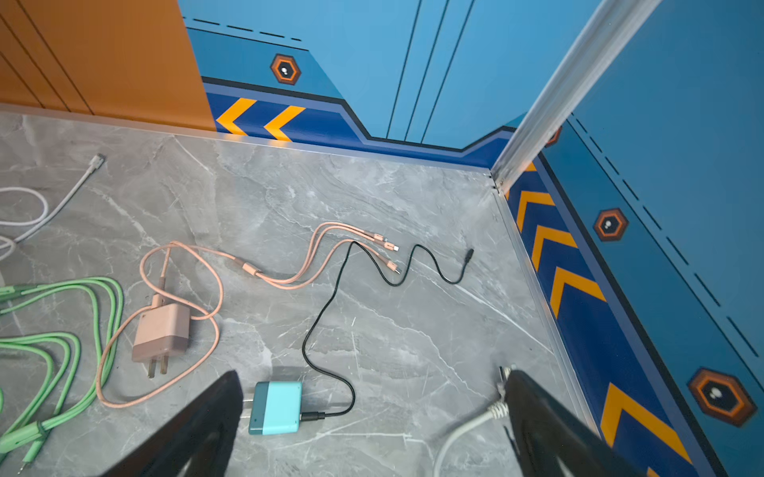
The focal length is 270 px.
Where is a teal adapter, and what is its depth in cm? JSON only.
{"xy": [277, 398], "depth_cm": 26.0}
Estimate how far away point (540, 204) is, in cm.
50.7
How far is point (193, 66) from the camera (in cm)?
41.9
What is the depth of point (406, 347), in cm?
33.6
